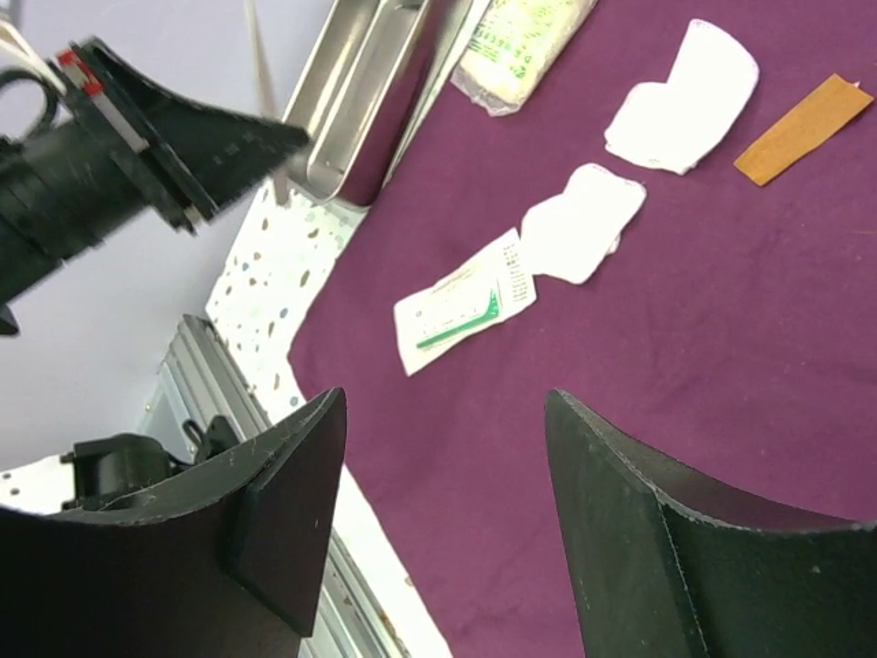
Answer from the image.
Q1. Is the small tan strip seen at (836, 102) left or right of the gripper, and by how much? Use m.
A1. Right 0.187 m

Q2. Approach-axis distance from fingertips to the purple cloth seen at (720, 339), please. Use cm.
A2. 9.2 cm

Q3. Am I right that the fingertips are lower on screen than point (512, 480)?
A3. No

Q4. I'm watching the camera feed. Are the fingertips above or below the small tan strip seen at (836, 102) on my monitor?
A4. Below

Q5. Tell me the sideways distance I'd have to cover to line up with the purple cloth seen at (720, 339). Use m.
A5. Right 0.139 m

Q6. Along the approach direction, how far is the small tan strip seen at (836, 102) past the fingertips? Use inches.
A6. 6.6 in

